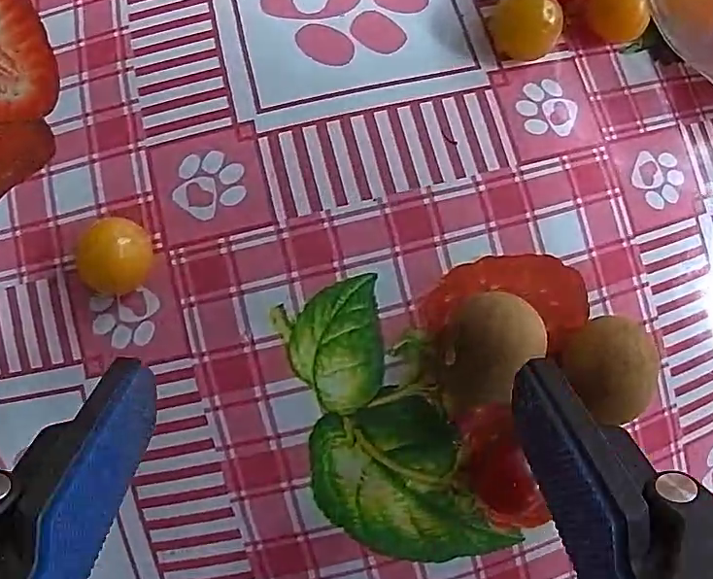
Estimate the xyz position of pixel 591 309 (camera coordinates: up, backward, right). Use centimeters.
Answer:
(-0.7, -16.1, 6.6)

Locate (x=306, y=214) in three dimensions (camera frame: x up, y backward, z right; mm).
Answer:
(20, -156, -13)

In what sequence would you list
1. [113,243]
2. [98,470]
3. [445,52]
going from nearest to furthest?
[98,470]
[113,243]
[445,52]

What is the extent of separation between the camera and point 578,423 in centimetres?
9.3

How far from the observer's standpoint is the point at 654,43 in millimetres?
170

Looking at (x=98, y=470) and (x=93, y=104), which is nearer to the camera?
(x=98, y=470)

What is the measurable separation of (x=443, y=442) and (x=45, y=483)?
0.105 m

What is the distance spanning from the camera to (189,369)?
0.494 ft

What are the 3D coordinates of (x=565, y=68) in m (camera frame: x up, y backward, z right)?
(0.066, -0.167, 0.065)

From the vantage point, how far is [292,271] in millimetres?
155

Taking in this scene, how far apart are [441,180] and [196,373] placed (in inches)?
3.26

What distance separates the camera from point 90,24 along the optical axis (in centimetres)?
15.5

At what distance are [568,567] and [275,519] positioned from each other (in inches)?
3.37

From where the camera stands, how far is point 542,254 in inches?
6.34

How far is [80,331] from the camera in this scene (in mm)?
149

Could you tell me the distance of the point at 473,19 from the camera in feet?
0.541

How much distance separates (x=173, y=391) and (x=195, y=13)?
0.108 m

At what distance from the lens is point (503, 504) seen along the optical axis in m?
0.143

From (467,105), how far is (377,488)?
108 millimetres

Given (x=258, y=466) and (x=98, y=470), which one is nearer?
(x=98, y=470)

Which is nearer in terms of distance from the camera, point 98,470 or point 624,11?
point 98,470

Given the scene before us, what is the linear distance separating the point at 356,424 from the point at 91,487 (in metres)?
0.082

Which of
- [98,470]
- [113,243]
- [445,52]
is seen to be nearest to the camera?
[98,470]
